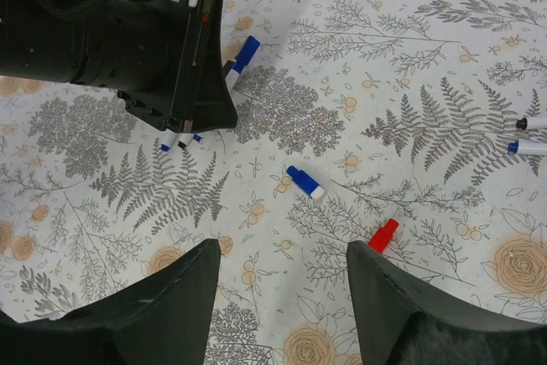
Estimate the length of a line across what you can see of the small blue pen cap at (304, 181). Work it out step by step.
True span ~ 4.1 cm
Opposite edges: (287, 167), (321, 196)
Apparent span = sqrt((321 - 287)**2 + (196 - 167)**2) = 45 px
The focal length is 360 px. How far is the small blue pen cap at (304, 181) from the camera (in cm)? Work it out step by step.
Distance from the camera = focal length * true span / apparent span = 360 * 4.1 / 45 = 32.8 cm
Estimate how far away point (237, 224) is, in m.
0.327
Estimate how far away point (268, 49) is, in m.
0.383
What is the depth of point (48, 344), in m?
0.046
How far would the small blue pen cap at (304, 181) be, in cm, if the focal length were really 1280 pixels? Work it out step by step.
Distance from the camera = focal length * true span / apparent span = 1280 * 4.1 / 45 = 116.6 cm
